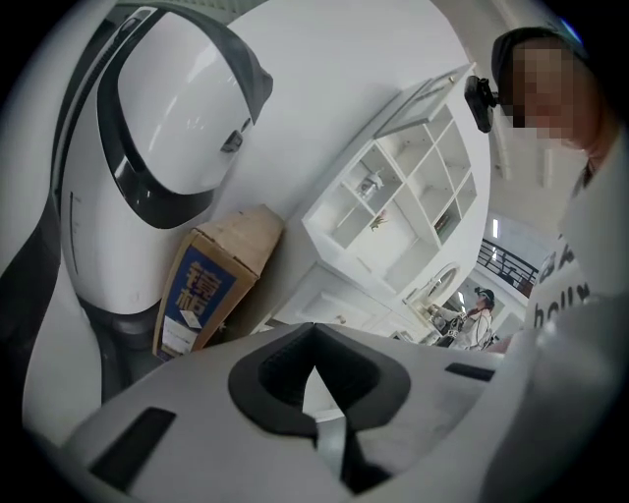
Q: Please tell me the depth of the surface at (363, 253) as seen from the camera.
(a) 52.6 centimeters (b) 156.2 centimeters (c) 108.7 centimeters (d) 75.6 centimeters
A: c
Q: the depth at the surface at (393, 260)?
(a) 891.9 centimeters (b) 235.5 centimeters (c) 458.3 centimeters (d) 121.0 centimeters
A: d
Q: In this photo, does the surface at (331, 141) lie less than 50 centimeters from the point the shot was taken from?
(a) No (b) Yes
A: a
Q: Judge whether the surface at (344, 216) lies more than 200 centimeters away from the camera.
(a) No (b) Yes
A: a
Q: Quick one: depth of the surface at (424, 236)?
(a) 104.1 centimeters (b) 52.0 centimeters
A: a
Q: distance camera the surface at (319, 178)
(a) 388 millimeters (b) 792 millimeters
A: b
